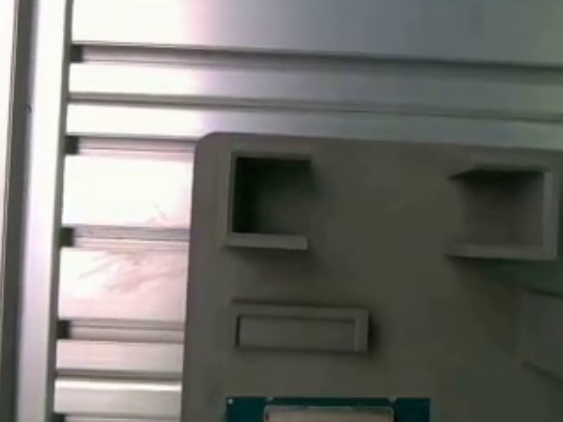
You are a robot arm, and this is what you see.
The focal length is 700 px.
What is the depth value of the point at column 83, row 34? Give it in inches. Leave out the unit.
11.9
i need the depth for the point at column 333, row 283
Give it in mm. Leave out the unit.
296
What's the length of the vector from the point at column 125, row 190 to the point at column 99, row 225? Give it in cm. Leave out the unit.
1.9
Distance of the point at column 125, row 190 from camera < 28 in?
yes
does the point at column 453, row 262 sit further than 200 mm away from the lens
yes
